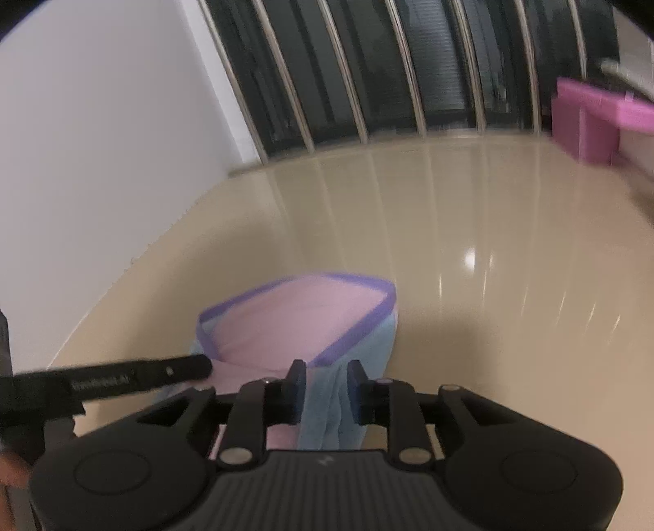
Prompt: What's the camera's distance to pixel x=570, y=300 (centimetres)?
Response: ~19.0 centimetres.

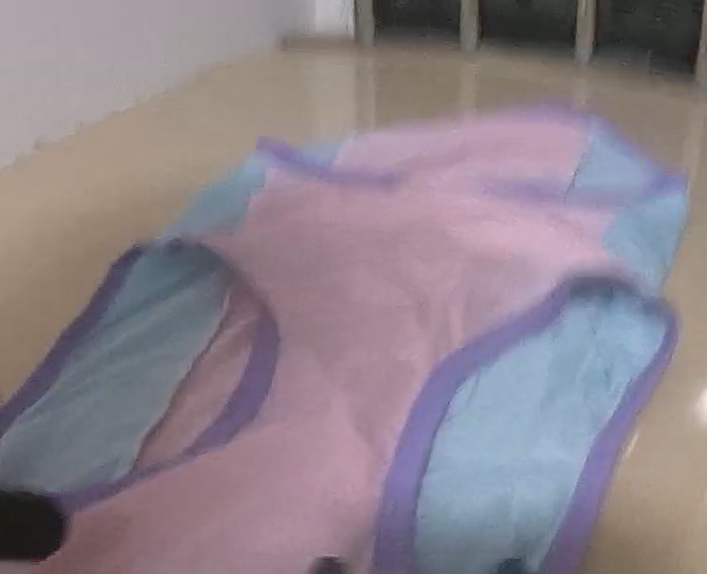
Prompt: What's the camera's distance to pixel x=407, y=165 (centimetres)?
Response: ~45.9 centimetres.

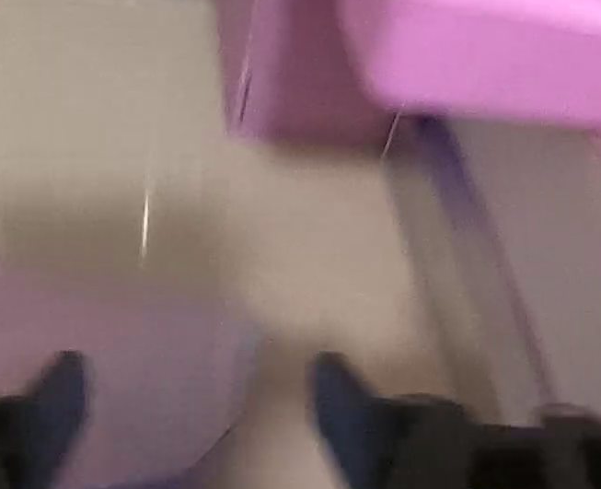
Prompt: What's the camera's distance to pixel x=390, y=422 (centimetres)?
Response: ~9.6 centimetres.

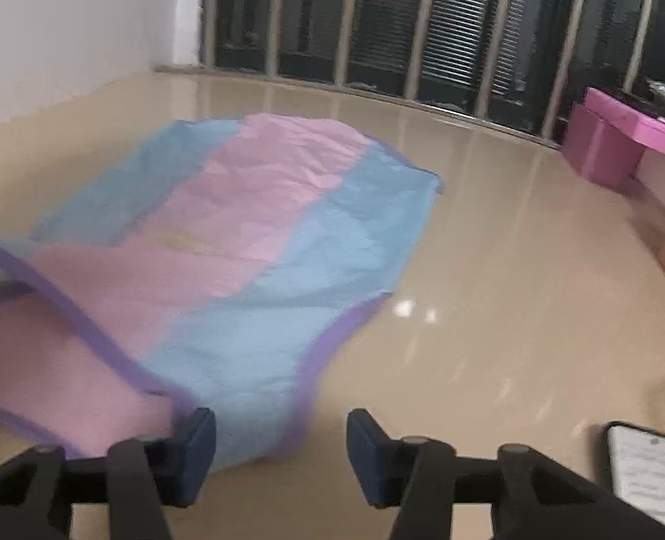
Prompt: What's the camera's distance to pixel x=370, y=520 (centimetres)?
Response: ~16.4 centimetres.

